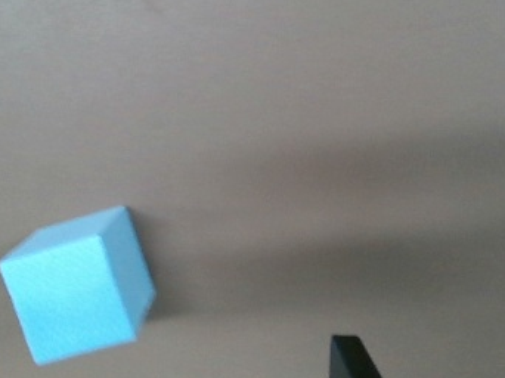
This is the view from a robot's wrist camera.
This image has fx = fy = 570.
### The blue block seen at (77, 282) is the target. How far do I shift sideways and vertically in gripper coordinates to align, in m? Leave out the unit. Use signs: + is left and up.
[0.053, -0.029]

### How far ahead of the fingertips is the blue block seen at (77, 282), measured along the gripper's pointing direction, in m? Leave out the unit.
0.128

